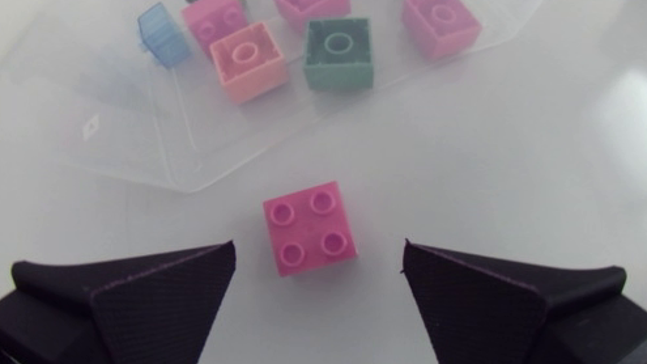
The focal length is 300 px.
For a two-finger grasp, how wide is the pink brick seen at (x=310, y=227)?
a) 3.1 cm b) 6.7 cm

a)

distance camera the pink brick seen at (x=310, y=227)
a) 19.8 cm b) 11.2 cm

b)

